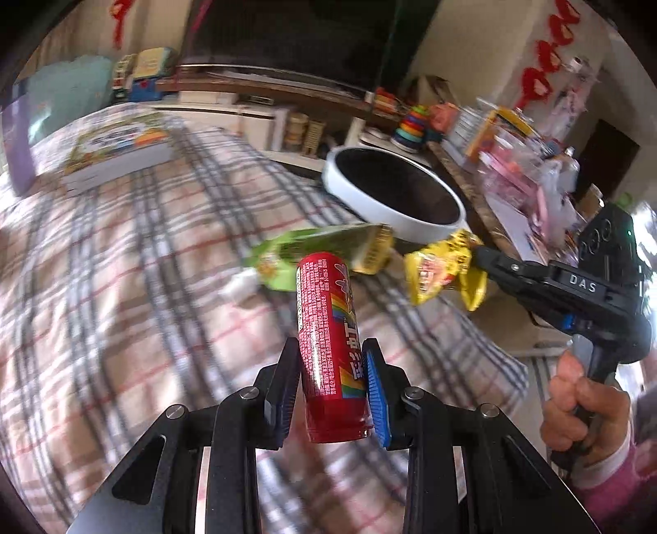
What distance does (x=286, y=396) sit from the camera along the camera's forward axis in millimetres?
80

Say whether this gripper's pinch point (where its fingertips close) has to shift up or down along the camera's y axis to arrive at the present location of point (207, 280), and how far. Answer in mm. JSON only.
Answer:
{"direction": "up", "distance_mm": 37}

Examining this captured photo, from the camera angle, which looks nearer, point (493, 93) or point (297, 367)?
point (297, 367)

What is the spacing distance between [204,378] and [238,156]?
0.27 meters

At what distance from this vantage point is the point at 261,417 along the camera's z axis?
71mm

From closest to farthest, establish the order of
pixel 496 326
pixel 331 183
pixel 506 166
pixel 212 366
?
pixel 212 366 < pixel 331 183 < pixel 506 166 < pixel 496 326

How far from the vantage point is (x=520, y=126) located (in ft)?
1.67

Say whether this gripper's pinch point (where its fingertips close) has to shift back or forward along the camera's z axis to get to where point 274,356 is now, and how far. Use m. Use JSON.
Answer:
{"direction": "forward", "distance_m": 0.026}

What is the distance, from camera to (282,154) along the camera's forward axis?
3.628 ft

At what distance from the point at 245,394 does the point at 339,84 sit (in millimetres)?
1368

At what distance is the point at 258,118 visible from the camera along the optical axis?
94.8 centimetres

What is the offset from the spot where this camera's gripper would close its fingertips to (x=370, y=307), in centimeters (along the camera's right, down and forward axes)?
(3.0, -1.5, 7.0)

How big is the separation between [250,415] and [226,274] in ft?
0.44

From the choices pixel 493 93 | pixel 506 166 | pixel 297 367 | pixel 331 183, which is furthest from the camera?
pixel 493 93

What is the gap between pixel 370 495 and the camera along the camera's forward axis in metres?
0.11

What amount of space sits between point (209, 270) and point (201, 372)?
8.0 cm

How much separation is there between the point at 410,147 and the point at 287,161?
1.956 ft

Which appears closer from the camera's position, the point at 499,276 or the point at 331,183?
the point at 499,276

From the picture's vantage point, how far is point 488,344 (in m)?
0.21

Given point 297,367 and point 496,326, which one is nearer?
point 297,367

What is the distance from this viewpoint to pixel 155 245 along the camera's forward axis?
175 mm

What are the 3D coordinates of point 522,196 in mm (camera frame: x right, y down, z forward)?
(564, -257, 564)

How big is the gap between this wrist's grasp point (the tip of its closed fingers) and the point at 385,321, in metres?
0.08

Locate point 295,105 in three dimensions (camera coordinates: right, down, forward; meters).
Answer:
(-0.184, -0.892, 1.041)

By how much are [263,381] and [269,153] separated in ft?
4.07

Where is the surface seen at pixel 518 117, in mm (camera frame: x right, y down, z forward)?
(568, -507, 488)

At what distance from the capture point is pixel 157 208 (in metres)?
0.20
